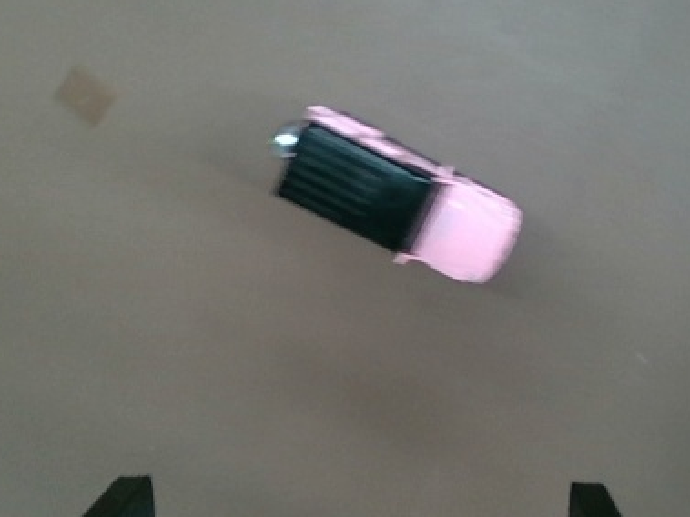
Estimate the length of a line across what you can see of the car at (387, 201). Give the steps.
True size ≈ 5.0 cm
Edge pixels: (368, 239), (414, 152)
Size in the image = √((414 − 368)² + (239 − 152)²) = 98 px
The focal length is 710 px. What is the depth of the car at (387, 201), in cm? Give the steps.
Depth = focal length × true size ÷ size in the image = 710 × 5.0 ÷ 98 = 36.2 cm
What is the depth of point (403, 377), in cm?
41.5
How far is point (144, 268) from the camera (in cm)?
41.0
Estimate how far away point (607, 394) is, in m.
0.411
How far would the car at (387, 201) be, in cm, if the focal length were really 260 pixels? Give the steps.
Depth = focal length × true size ÷ size in the image = 260 × 5.0 ÷ 98 = 13.3 cm
